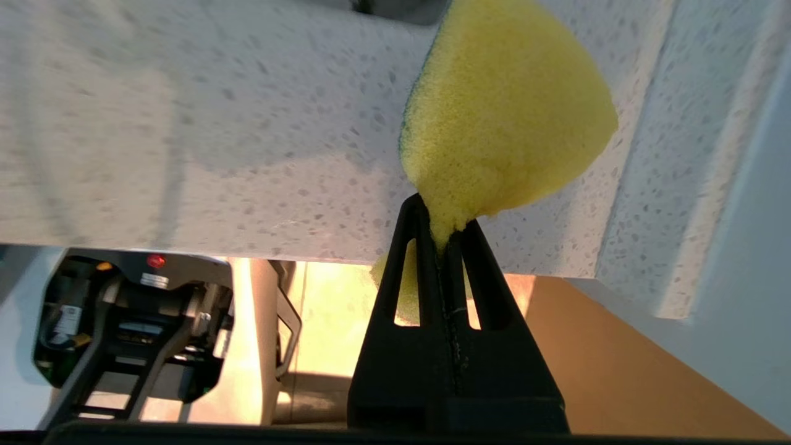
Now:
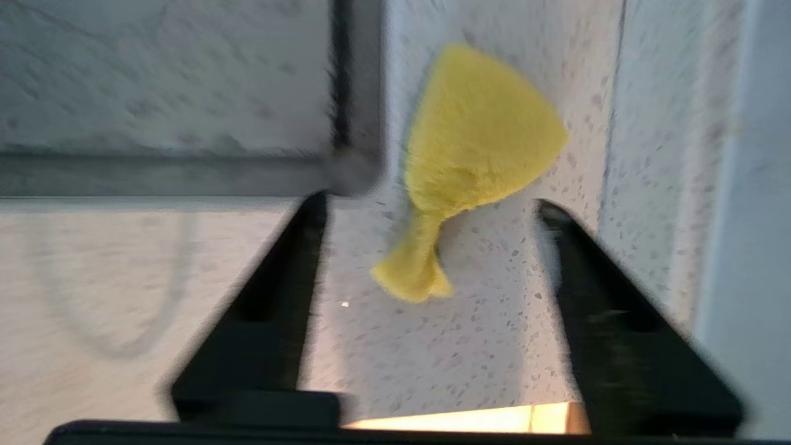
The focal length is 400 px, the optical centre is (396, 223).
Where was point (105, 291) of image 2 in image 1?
[141, 76]
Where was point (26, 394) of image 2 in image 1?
[43, 181]
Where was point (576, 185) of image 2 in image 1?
[633, 56]
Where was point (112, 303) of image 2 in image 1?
[147, 92]
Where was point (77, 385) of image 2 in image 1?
[100, 181]
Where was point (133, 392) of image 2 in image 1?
[161, 199]
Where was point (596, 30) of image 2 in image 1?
out of view
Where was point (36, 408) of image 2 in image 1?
[53, 200]
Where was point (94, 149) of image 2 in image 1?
out of view
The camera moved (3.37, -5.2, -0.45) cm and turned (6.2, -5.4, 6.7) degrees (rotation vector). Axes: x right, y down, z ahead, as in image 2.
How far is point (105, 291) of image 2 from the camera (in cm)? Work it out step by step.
Same point in image 1: (141, 76)
Lens distortion: small
With the camera's turn undone = (141, 76) rotated by (-6.2, 5.4, -6.7) degrees = (186, 156)
Disparity in y = 156 - 291 = -135 px
Pixels from centre = 156 - 223 = -67 px
Depth = (focal length * move down - pixels from centre * move ahead) / disparity = (400 * (-5.2) - (-67) * (-0.45)) / (-135) = (-2080 - 30.15) / (-135) = -2110.15 / (-135) = 15.6 cm
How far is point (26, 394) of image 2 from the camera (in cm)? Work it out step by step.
Same point in image 1: (43, 181)
Lens distortion: small
With the camera's turn undone = (43, 181) rotated by (-6.2, 5.4, -6.7) degrees = (105, 262)
Disparity in y = 262 - 394 = -132 px
Pixels from centre = 262 - 223 = 39 px
Depth = (focal length * move down - pixels from centre * move ahead) / disparity = (400 * (-5.2) - 39 * (-0.45)) / (-132) = (-2080 - (-17.55)) / (-132) = -2062.45 / (-132) = 15.6 cm
